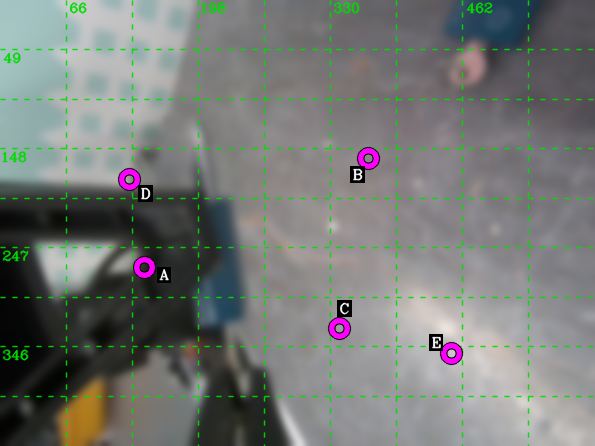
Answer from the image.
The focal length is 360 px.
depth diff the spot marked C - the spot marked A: 20.9 cm
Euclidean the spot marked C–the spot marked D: 49.2 cm
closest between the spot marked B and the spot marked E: The spot marked E
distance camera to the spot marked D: 61.2 cm
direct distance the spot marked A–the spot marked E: 20.2 cm
